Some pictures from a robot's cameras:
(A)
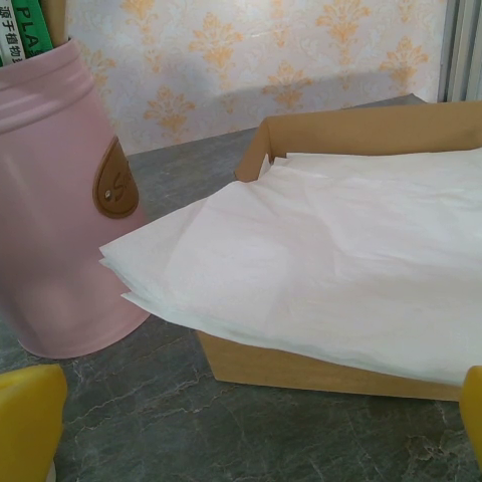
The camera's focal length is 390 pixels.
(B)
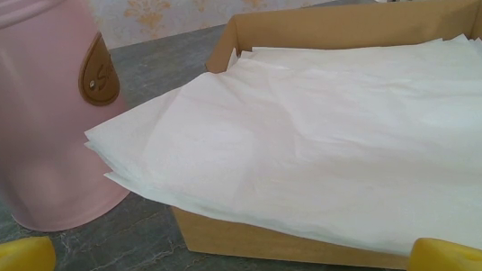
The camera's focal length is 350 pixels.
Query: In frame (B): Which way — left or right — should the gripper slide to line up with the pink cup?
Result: left
